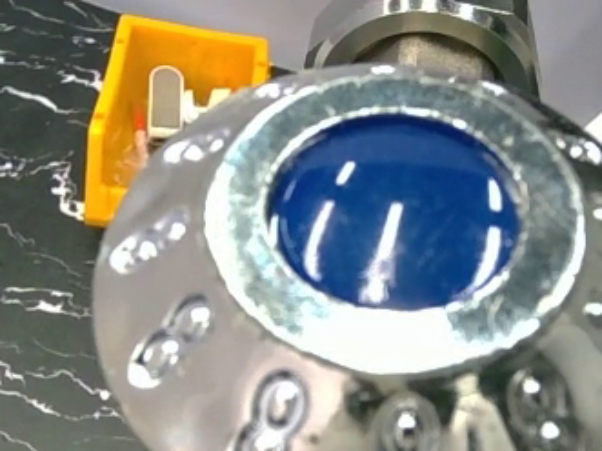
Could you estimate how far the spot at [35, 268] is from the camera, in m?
0.579 m

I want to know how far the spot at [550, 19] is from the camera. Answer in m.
0.704 m

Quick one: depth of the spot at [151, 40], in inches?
25.8 in

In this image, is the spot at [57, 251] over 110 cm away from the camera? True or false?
false

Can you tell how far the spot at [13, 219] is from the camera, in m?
0.604 m

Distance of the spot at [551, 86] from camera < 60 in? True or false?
true

